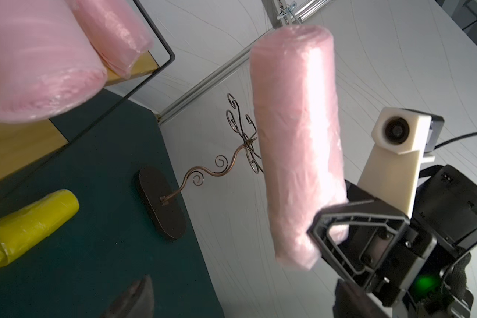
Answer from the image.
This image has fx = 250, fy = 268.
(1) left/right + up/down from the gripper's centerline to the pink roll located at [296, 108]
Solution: Right 26mm, then up 51mm
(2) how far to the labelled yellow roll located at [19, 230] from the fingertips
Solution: Approx. 421mm
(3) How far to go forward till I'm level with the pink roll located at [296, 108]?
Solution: Approx. 60mm
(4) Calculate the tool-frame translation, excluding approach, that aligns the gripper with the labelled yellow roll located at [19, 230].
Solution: Left 326mm, then down 165mm
